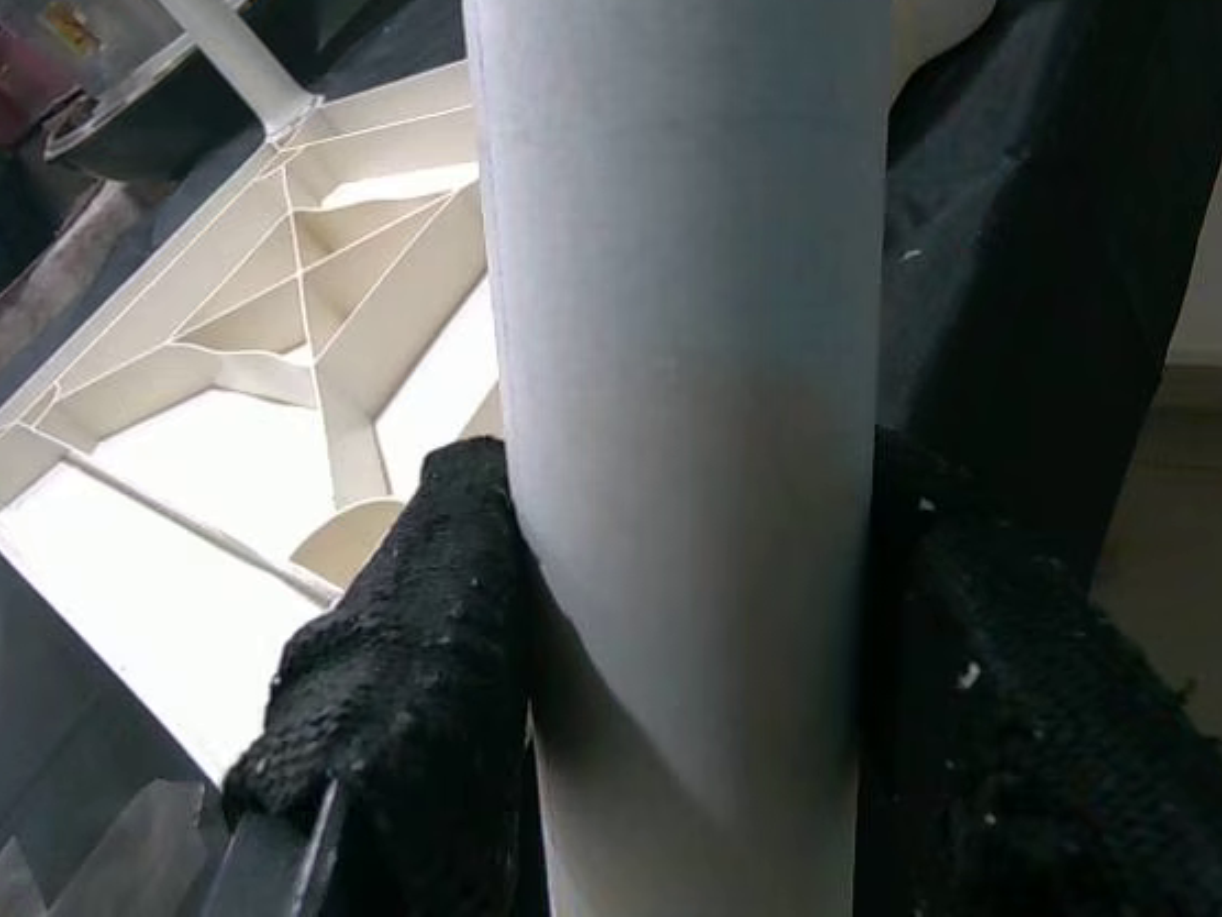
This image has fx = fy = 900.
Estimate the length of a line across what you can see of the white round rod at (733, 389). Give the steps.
True span ≈ 2.9 cm
Opposite edges: (504, 389), (873, 389)
Span in pixels = 873 − 504 = 369 px
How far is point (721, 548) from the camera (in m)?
0.07
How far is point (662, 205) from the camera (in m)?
0.06
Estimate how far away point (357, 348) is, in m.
0.33
